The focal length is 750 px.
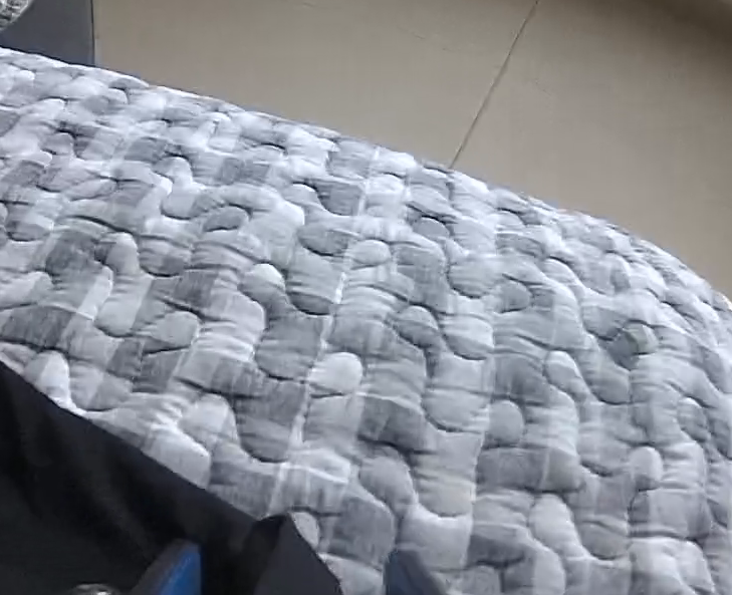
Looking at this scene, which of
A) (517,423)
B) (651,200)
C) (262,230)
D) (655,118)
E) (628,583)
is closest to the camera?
(628,583)

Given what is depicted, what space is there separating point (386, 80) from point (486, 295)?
3.421 feet

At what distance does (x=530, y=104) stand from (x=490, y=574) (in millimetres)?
1182

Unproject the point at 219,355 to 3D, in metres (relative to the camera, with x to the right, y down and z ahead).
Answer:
(-0.042, 0.017, 0.212)

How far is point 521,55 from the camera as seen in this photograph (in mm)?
1393

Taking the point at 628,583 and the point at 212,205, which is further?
the point at 212,205

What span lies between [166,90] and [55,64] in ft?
0.208

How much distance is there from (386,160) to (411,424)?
14.0 cm

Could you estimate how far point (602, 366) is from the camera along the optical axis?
0.784 feet

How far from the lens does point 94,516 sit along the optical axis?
0.158 meters

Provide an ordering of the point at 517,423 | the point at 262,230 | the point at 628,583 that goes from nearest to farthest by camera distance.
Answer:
the point at 628,583 < the point at 517,423 < the point at 262,230

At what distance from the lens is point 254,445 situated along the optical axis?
0.195m

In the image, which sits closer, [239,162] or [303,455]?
[303,455]

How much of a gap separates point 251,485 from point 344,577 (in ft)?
0.113

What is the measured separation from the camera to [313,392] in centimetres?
21.1

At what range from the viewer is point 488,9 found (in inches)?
60.03

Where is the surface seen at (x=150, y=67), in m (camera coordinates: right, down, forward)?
(-0.342, -0.382, 1.148)

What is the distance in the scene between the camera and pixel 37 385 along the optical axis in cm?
19.3

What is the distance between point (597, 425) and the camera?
0.729 ft

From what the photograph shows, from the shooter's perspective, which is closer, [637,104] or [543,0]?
[637,104]

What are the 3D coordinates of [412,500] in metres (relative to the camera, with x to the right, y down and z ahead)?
(0.013, 0.053, 0.193)

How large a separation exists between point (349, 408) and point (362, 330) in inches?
1.14

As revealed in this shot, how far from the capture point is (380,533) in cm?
18.5
